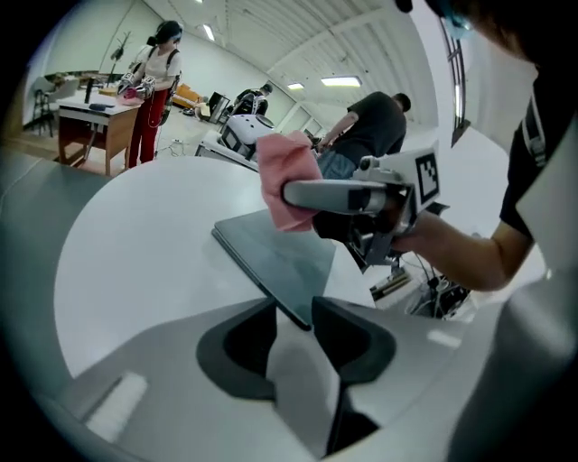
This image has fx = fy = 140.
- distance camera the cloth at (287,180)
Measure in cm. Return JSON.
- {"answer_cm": 13.7}
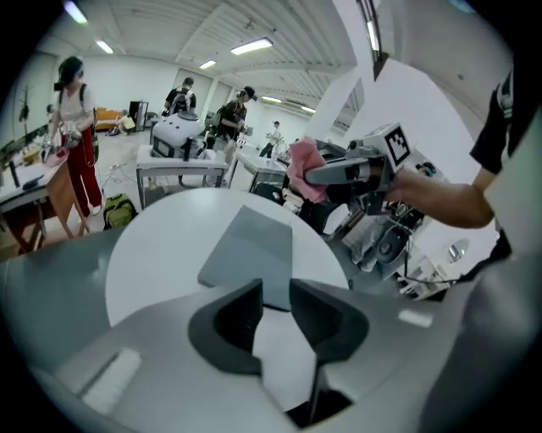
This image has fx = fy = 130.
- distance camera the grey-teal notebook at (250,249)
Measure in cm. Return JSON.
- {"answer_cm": 25.6}
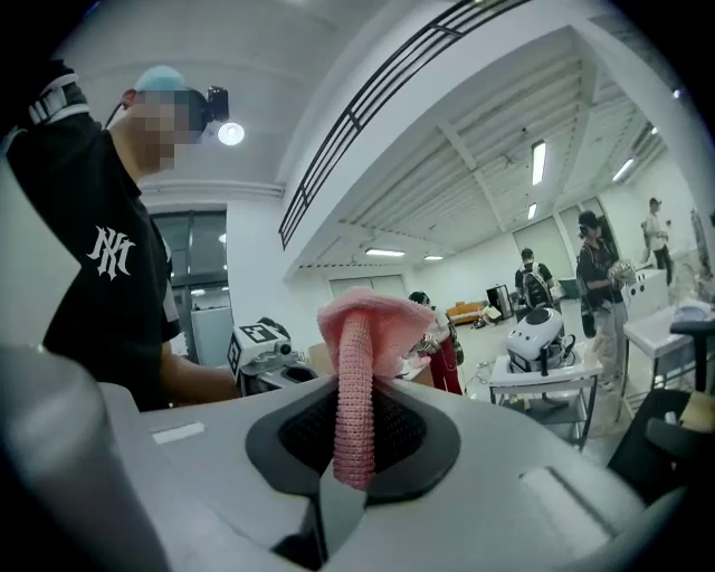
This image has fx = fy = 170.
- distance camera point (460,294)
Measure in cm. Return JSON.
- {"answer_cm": 585.6}
